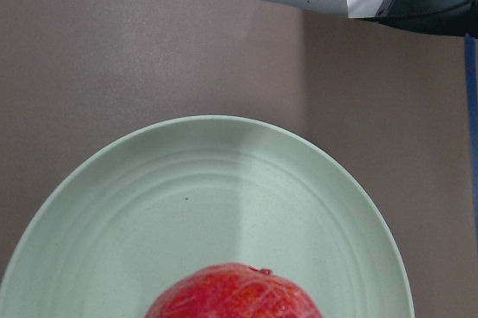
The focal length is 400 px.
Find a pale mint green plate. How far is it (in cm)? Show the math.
Position in the image: (183, 202)
Edge pixels: (27, 228), (388, 228)
Apparent size = 388 − 27 = 361 px
Actual size ≈ 20.7 cm
Depth = focal length × actual size / apparent size = 400 × 20.7 / 361 = 22.9 cm
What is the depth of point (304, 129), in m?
0.284
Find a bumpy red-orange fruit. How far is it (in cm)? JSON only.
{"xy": [235, 306], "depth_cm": 17.1}
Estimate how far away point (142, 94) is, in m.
0.260
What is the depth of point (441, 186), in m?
0.303
